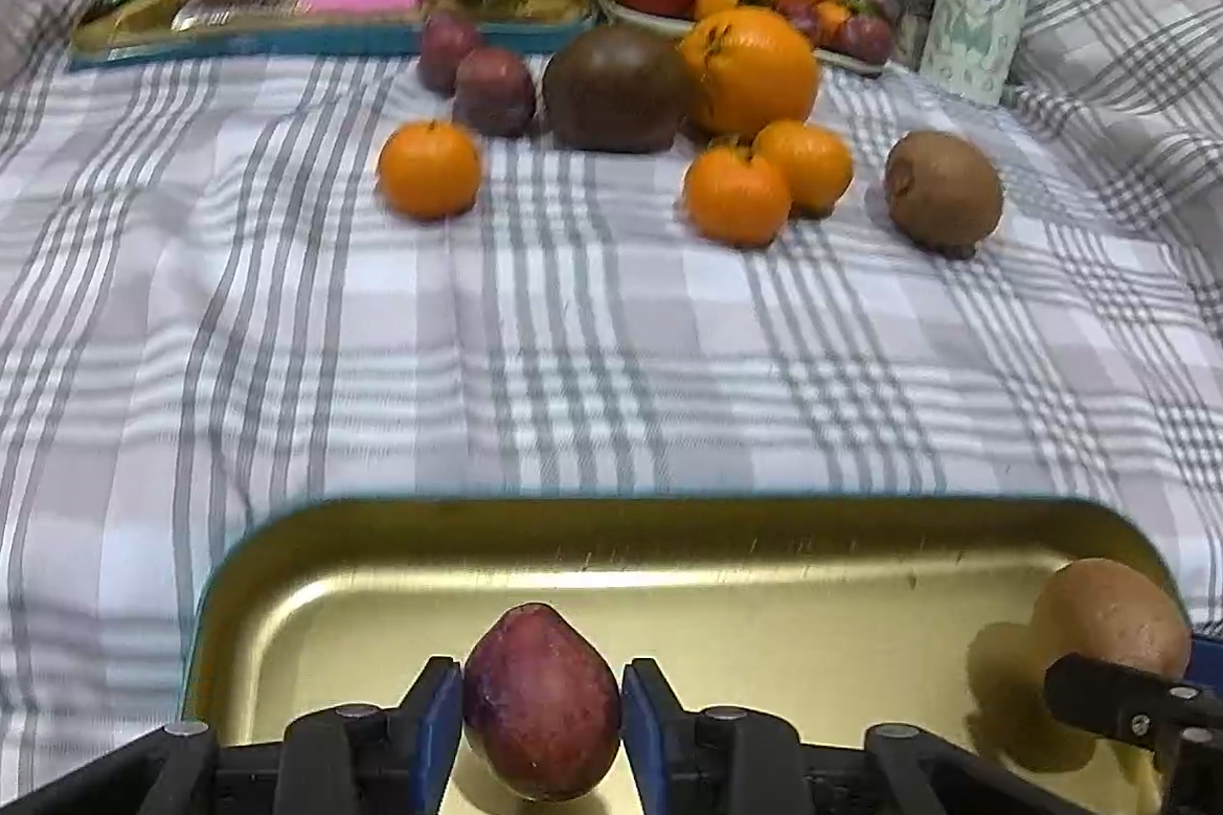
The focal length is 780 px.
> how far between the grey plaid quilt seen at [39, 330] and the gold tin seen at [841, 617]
0.294 meters
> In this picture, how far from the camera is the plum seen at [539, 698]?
0.147 meters
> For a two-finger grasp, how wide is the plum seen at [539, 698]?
0.037 meters
